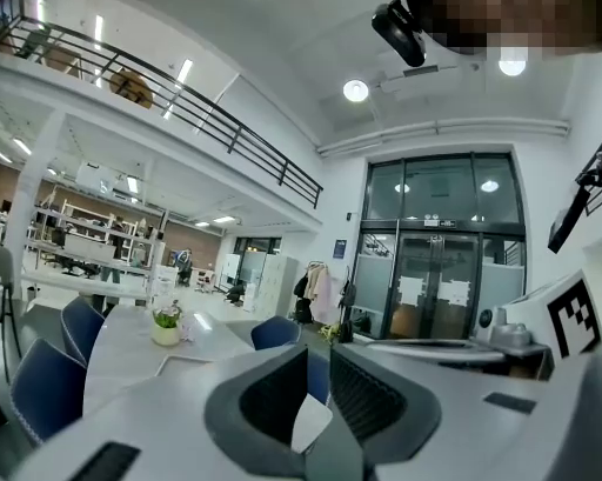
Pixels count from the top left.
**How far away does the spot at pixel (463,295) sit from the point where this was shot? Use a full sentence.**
The depth at the spot at pixel (463,295) is 7.8 ft.

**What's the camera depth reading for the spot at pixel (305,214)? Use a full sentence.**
Relative to the camera, the spot at pixel (305,214) sits at a depth of 14.1 ft.

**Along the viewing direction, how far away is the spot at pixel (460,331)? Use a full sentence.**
The depth of the spot at pixel (460,331) is 7.2 ft.

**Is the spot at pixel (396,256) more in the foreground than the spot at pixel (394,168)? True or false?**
True.

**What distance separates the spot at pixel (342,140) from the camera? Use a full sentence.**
In camera coordinates, the spot at pixel (342,140) has a depth of 14.6 ft.

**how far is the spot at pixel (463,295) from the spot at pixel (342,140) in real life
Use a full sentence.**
The straight-line distance between the spot at pixel (342,140) and the spot at pixel (463,295) is 15.1 ft.

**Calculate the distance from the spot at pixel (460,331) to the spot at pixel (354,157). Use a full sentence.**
The spot at pixel (460,331) and the spot at pixel (354,157) are 15.8 ft apart.

